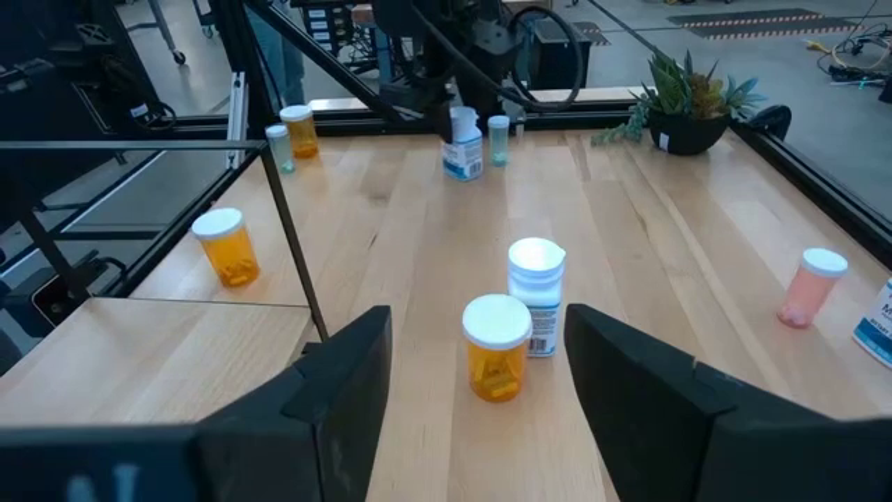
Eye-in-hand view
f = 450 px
Query: To tow the small pink bottle at pixel <823, 267> farther from the white cap at pixel <496, 321>, which way should the robot drag it, left or right?
Result: right
Query: If the white bottle at pixel <537, 255> slides right in the image, does the sideways gap between it and the small pink bottle at pixel <823, 267> get smaller?
Result: yes
